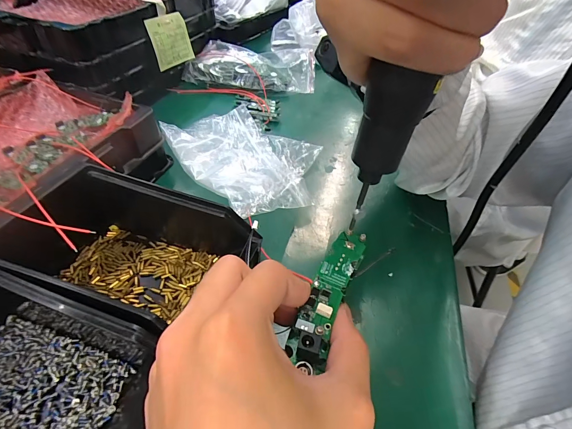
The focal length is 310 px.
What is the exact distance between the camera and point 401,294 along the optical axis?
0.284 meters

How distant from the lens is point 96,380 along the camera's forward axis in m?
0.210

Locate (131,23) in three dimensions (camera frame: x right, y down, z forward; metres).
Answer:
(-0.217, -0.269, 0.430)

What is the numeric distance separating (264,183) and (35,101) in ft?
0.967

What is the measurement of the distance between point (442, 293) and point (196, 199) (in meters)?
0.238

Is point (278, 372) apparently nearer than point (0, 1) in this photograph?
Yes

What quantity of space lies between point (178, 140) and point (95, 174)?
0.136 metres

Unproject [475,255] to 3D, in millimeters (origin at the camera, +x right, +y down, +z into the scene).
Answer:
(447, 96, 721)

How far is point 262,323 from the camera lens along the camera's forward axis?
0.385 ft

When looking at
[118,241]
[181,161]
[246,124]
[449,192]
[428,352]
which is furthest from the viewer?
[246,124]

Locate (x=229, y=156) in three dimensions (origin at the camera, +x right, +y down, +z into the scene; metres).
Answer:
(-0.074, -0.077, 0.402)

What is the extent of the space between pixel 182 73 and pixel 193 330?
54.2 cm

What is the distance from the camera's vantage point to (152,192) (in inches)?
10.07

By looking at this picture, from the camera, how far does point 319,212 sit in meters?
0.350

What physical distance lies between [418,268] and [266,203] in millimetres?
168

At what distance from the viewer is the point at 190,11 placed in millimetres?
612

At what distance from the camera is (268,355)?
0.368ft

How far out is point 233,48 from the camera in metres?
0.603

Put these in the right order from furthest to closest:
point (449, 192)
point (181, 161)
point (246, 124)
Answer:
point (246, 124), point (181, 161), point (449, 192)

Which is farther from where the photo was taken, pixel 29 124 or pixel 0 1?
pixel 0 1

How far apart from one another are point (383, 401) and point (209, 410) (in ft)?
0.560

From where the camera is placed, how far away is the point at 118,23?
16.17 inches

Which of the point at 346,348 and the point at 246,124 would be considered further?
the point at 246,124
